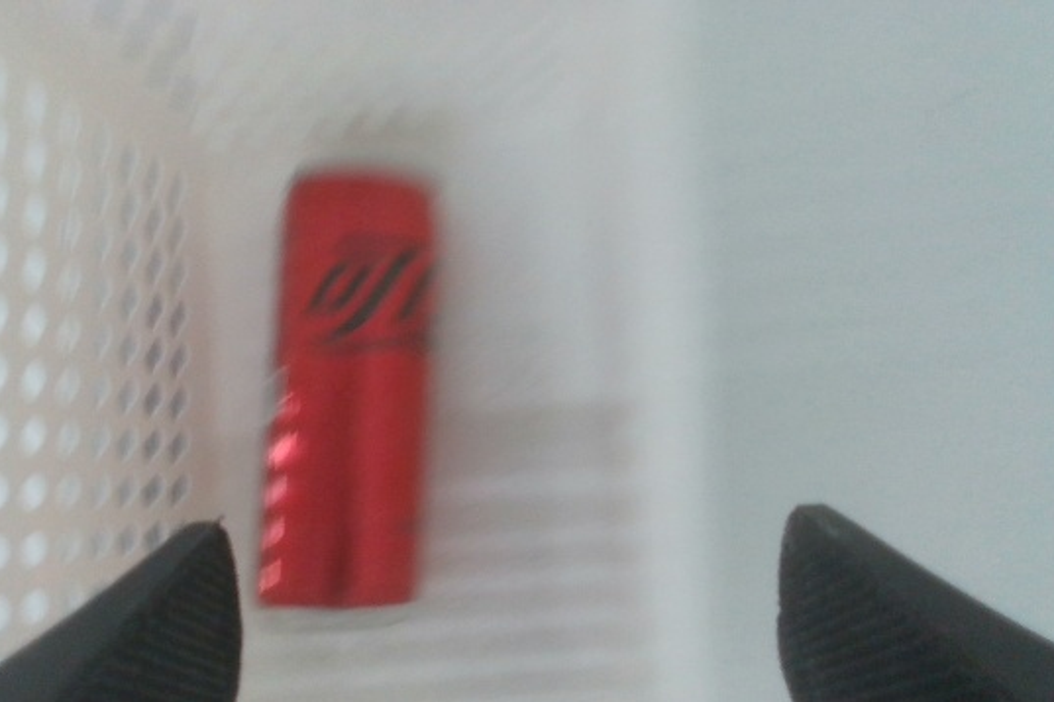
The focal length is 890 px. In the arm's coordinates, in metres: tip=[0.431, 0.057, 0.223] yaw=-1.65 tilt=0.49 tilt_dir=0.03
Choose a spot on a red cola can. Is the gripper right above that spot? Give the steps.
Red cola can: pixel (352, 381)
Going straight down, the gripper lands at: (530, 506)
Offset right in the picture ≈ -0.053 m
Offset up in the picture ≈ 0.042 m
Picture right, in the arm's axes = (cos(yaw), sin(yaw)) = (cos(-1.65), sin(-1.65)) = (-0.079, -0.997)
Picture up, in the arm's axes = (-sin(yaw), cos(yaw)) = (0.997, -0.079)
Move = offset right * picture right + offset up * picture up = -0.053 * (-0.079, -0.997) + 0.042 * (0.997, -0.079) = (0.046, 0.050) m
Target = tip + move = (0.431, 0.057) + (0.046, 0.050) = (0.477, 0.107) m
Length of the move = sqrt(0.046^2 + 0.050^2) = 0.068 m
Lined up (within 0.02 m)? 0.068 >= 0.02, so no
